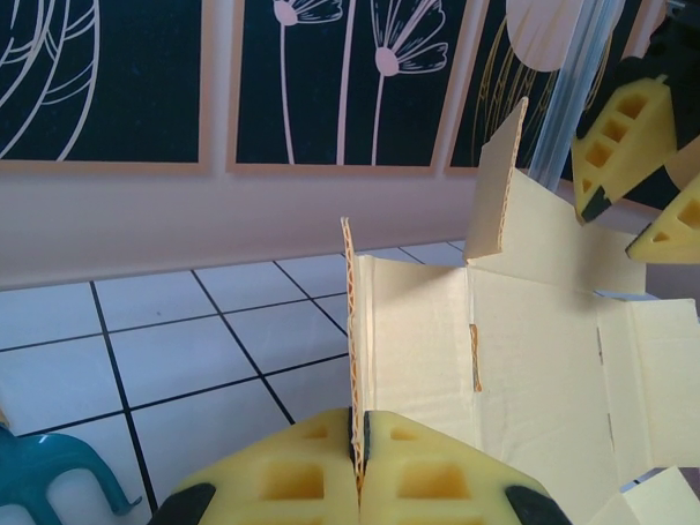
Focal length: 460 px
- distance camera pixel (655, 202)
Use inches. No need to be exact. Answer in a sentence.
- From the viewpoint of this photo, pixel (655, 202) is 28 in away.
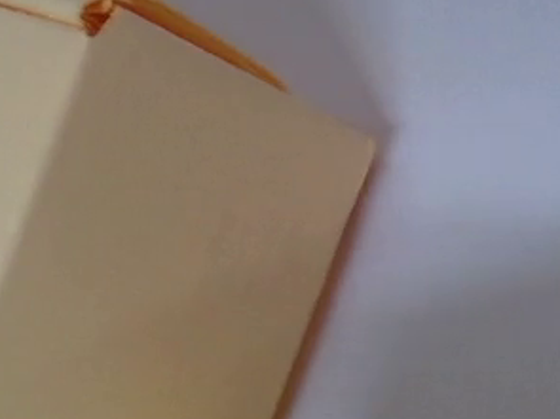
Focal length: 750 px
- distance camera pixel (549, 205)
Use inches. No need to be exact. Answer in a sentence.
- From the viewpoint of this photo, pixel (549, 205) is 4 in away.
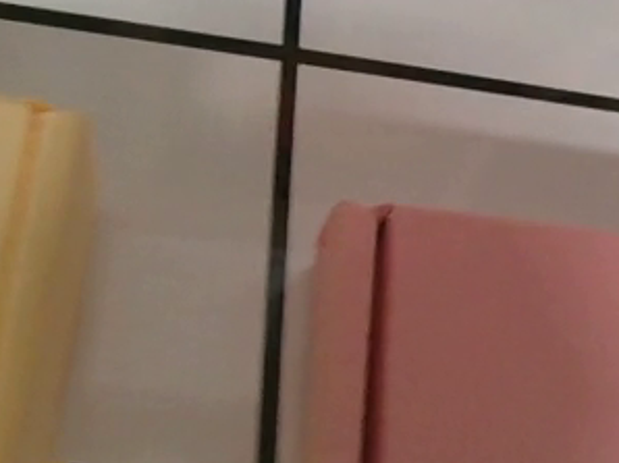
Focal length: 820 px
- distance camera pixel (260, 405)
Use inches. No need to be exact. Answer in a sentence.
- From the viewpoint of this photo, pixel (260, 405) is 6 in away.
